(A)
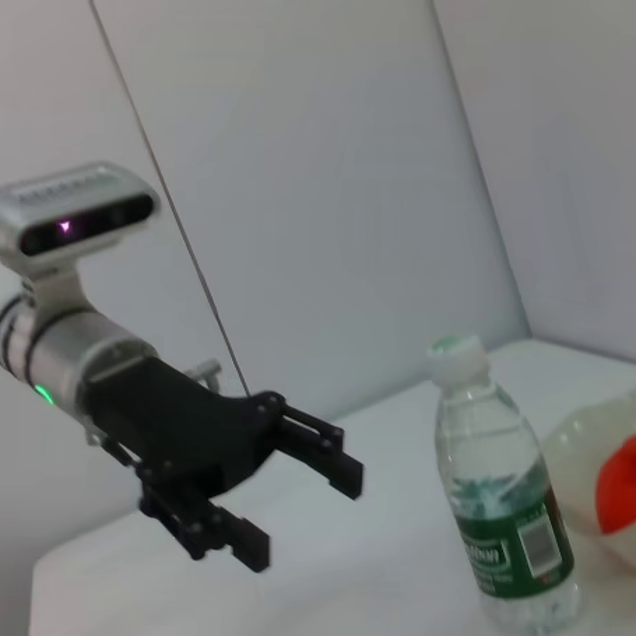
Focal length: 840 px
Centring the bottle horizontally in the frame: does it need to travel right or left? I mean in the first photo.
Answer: left
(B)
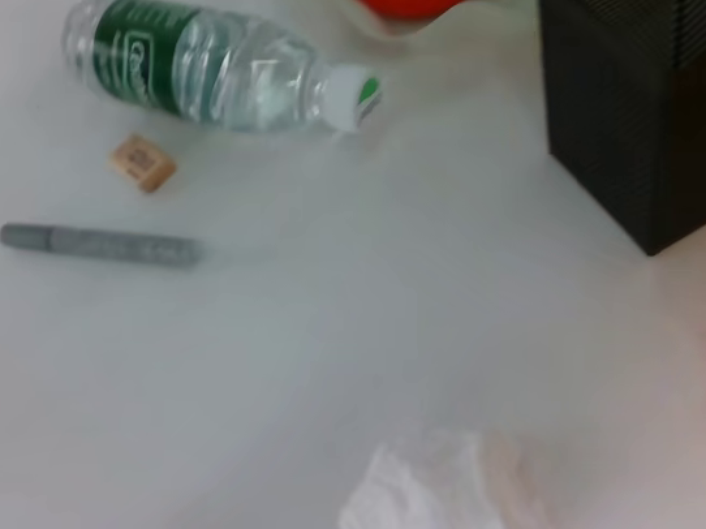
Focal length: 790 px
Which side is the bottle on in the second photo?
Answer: left
